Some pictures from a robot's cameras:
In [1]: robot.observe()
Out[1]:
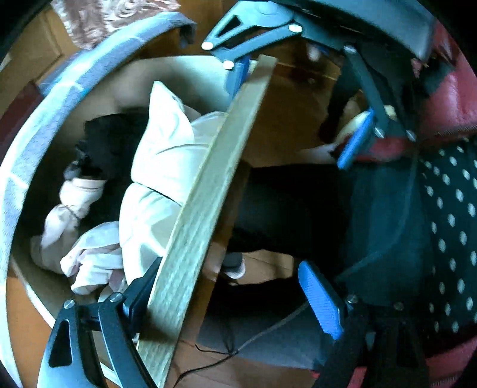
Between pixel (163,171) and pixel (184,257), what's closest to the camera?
pixel (184,257)
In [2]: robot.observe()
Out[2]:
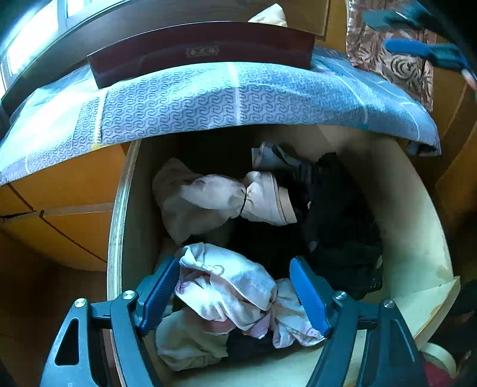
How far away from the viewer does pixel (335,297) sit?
around 6.7 centimeters
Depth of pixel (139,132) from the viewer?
around 10.4 centimeters
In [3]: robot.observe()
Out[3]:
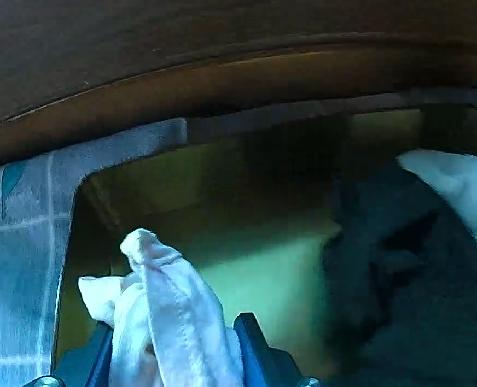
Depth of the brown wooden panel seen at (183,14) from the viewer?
around 20.9 centimeters
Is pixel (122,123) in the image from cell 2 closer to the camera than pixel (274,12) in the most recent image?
yes
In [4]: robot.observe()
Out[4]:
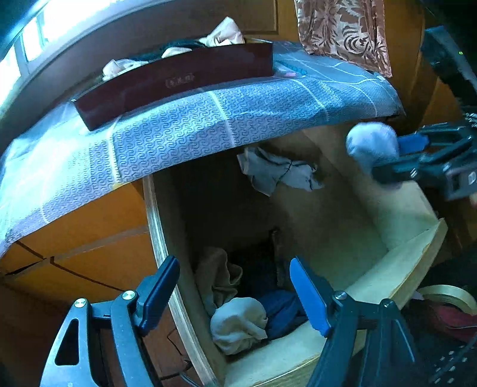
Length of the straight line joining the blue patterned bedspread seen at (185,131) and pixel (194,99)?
around 3.8 centimeters
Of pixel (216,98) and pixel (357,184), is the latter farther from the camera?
yes
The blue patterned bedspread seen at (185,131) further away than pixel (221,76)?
no
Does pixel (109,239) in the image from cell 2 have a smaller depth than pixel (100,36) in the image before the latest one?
yes
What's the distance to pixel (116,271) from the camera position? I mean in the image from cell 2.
around 8.3 centimeters
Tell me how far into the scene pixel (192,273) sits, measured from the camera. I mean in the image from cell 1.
around 8.0 centimeters
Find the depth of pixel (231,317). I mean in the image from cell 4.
around 15.0 centimeters
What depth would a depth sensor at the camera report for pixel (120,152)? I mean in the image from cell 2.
around 16.2 centimeters
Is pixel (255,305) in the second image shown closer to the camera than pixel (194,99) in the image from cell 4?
yes
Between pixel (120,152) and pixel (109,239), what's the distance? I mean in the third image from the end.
around 11.5 centimeters
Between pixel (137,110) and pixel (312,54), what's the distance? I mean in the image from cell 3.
around 14.4 centimeters
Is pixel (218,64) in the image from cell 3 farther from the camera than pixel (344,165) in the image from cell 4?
no
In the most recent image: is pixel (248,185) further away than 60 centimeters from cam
no
